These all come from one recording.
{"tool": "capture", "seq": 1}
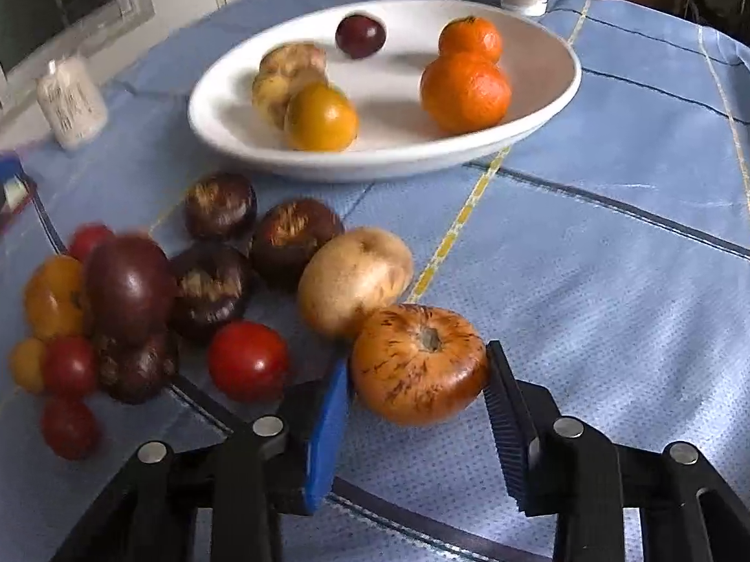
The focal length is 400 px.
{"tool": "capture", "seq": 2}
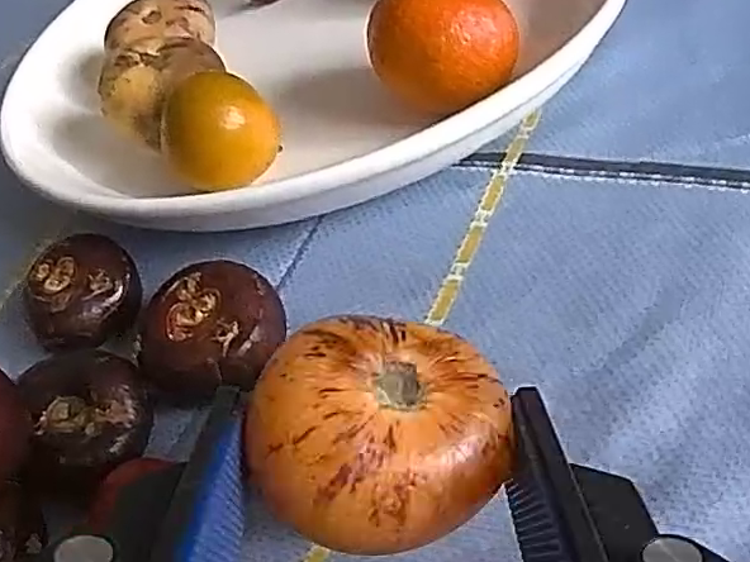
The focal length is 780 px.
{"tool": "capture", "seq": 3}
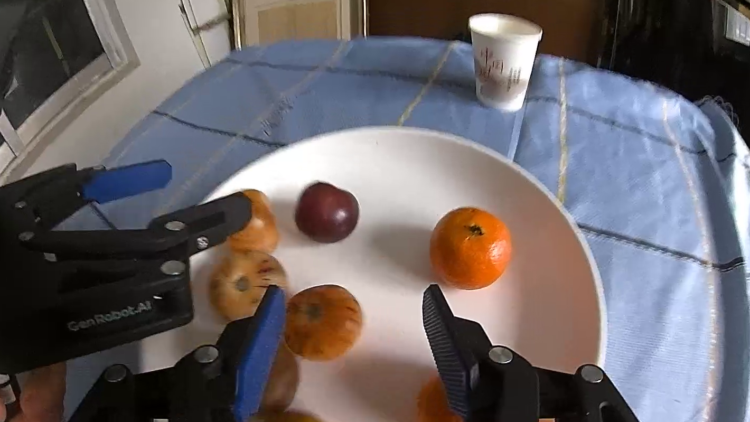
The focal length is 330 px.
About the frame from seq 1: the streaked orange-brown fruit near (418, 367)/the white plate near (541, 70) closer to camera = the streaked orange-brown fruit
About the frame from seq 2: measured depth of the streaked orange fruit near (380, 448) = 4.0 inches
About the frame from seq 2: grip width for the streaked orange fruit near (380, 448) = 1.5 inches
